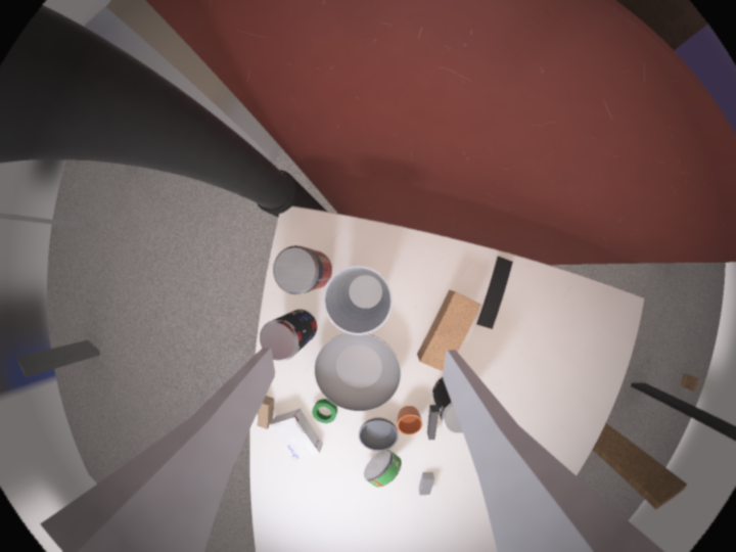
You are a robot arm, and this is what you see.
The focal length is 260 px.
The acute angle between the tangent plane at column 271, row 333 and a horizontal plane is 0 degrees.
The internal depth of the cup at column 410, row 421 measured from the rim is 3.9 cm.
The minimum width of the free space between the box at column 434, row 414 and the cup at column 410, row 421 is 1.8 cm.
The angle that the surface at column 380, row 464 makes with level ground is 89 degrees.
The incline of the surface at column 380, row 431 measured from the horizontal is 1 degree.
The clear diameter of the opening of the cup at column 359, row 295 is 8.6 cm.
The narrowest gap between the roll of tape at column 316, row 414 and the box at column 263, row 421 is 9.0 cm.
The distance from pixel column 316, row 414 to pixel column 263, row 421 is 12.2 cm.
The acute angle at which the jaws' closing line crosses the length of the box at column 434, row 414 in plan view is 90 degrees.
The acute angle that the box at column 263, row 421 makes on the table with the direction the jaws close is 79 degrees.
